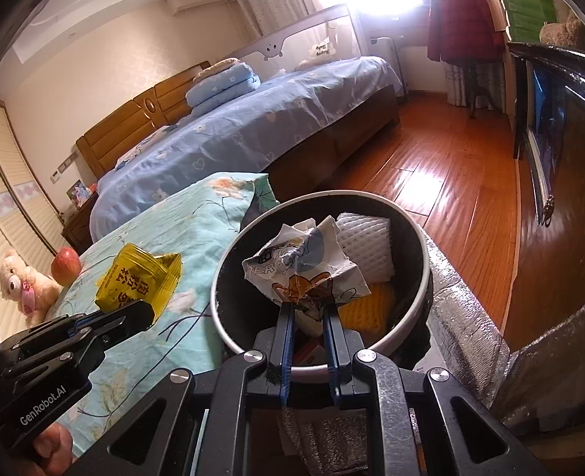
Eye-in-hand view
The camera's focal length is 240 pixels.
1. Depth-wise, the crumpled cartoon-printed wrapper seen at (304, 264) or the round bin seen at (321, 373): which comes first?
crumpled cartoon-printed wrapper
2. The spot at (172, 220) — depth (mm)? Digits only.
342
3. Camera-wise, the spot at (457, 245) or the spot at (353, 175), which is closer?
spot at (457, 245)
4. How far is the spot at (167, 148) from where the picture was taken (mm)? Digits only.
647
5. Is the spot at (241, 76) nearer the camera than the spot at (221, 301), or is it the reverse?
spot at (221, 301)
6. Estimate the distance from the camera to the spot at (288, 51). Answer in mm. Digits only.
1666
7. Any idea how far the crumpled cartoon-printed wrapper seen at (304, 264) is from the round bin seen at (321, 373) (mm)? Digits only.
76
